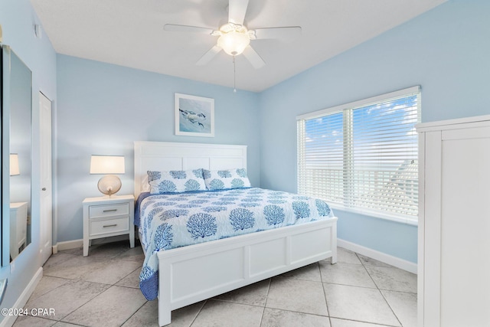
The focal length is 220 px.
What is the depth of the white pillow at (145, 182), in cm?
348.8
